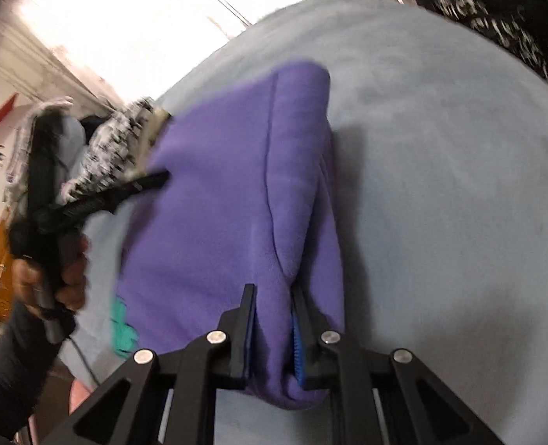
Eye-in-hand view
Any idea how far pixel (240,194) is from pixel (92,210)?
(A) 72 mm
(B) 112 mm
(B)
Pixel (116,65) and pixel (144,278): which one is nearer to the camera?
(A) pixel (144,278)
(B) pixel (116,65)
(A)
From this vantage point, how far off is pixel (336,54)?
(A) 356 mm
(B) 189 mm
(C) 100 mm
(A)
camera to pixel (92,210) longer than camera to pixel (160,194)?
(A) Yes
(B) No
(B)
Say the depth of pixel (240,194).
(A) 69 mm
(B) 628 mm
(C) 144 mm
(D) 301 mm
(C)
